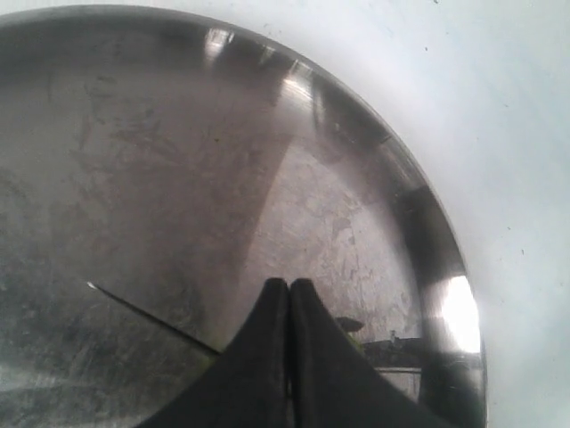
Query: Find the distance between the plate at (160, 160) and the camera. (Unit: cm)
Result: about 15.0 centimetres
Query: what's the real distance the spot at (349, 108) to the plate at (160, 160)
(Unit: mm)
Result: about 88 millimetres
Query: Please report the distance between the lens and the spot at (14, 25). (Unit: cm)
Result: about 13.5 centimetres
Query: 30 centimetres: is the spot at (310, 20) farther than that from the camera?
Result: no
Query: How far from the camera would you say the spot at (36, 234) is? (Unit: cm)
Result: about 12.9 centimetres
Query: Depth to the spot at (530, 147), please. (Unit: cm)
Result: about 26.4 centimetres
